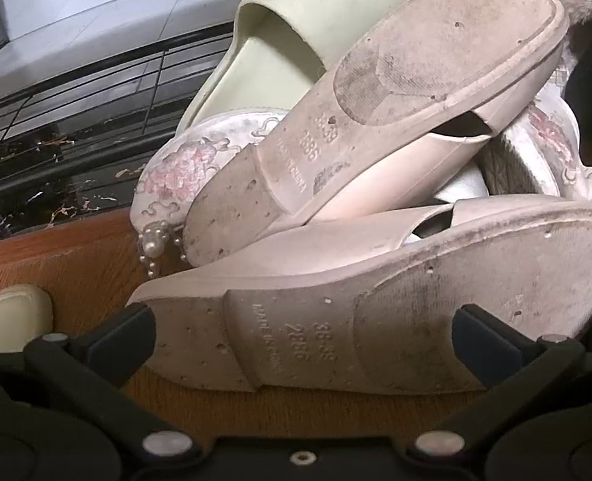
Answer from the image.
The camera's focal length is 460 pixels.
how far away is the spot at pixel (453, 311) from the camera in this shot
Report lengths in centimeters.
18.2 cm
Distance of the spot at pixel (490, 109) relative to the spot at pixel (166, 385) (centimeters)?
22.5 cm
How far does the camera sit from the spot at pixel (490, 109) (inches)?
7.4 in
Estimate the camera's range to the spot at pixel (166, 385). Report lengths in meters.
0.254 m
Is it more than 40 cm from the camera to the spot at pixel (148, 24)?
yes
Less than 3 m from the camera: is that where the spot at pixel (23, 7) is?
yes
